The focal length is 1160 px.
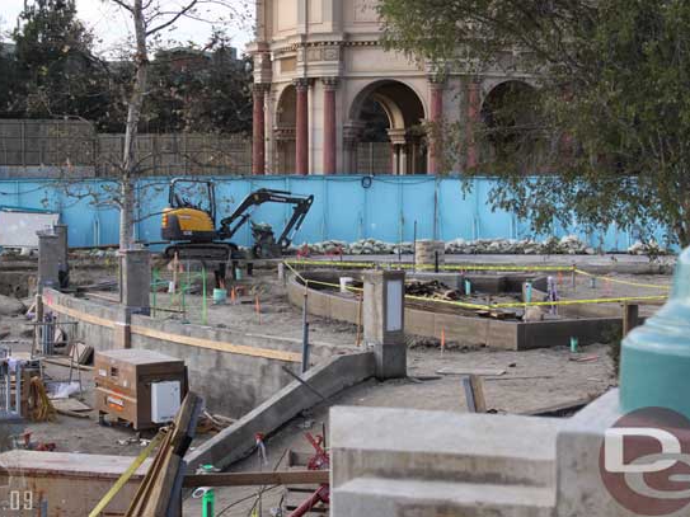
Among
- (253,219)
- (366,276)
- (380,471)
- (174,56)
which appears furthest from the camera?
(253,219)

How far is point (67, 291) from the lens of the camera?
32.6 metres

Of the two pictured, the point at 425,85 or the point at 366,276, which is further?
the point at 425,85

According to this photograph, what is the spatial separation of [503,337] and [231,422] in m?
5.21

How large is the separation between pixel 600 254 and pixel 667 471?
37.5 m

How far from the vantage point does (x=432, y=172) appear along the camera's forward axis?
48004 millimetres

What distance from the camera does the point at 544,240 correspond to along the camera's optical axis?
4454cm

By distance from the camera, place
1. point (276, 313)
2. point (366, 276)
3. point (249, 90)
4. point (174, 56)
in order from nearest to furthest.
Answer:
point (366, 276), point (276, 313), point (174, 56), point (249, 90)

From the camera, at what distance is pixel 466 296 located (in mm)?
29780

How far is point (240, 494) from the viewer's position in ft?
44.6

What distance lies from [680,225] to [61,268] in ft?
74.0

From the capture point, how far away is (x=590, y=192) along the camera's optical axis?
54.1ft

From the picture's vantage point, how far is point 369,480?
484cm

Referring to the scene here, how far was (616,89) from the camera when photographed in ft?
48.8

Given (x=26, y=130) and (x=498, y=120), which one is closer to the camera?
(x=498, y=120)

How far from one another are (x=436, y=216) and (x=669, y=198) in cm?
3003

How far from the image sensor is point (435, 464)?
189 inches

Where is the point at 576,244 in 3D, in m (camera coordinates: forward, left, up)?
(42.99, -8.53, 0.52)

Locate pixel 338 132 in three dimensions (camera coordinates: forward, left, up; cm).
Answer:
(5244, 29, 567)

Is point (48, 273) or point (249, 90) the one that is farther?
point (249, 90)

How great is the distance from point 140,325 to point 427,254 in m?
11.7

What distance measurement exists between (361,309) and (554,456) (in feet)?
66.3

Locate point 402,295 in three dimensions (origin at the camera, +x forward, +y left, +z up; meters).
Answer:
(17.60, -0.86, -0.56)
